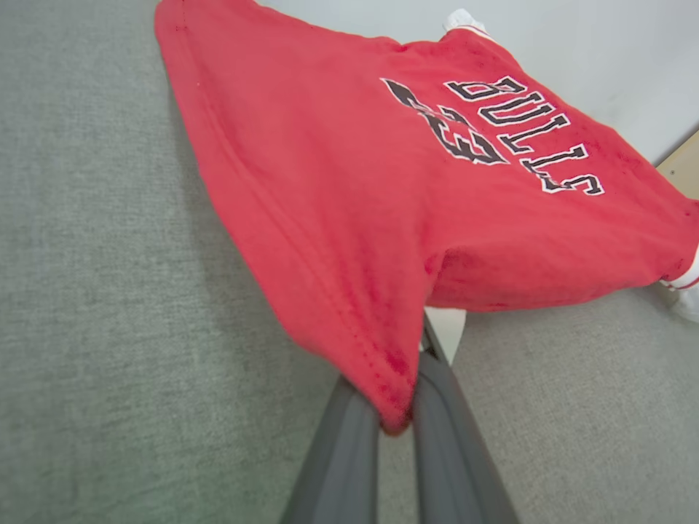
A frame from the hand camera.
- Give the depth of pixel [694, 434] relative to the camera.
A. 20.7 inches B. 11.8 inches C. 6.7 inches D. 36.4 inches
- C
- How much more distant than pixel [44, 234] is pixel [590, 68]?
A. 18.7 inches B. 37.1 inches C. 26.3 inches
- C
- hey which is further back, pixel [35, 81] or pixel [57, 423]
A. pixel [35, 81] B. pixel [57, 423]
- A
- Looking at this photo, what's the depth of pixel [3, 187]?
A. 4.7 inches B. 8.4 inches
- A
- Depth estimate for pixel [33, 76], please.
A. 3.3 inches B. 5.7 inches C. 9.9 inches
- B
